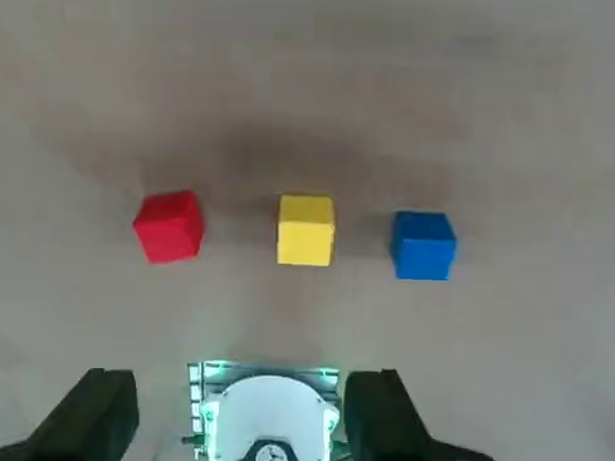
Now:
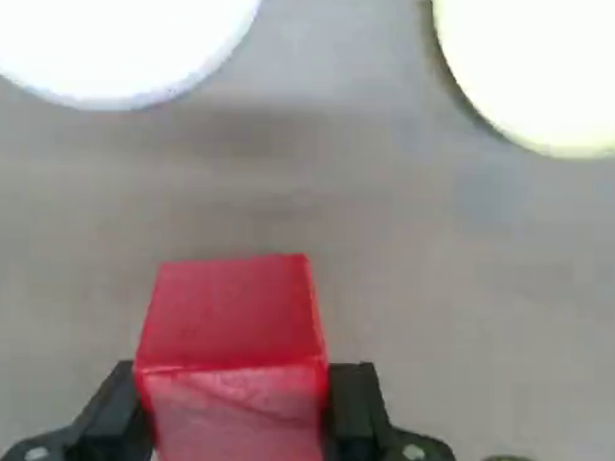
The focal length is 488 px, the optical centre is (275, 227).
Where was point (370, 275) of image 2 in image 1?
out of view
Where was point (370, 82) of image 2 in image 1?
out of view
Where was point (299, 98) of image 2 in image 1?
out of view
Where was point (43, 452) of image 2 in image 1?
on the gripper
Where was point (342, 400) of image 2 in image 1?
on the gripper
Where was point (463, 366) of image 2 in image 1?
[292, 2]
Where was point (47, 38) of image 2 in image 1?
out of view
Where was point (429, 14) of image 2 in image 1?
out of view
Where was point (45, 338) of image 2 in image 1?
out of view
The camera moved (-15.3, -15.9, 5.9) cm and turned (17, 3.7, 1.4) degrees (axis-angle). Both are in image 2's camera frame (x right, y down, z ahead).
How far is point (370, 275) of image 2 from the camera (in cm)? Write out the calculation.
Same point in image 1: out of view, so can't triangulate
Estimated depth ≈ 32.8 cm
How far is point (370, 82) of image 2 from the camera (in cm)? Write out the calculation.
Same point in image 1: out of view, so can't triangulate
Estimated depth ≈ 29.0 cm
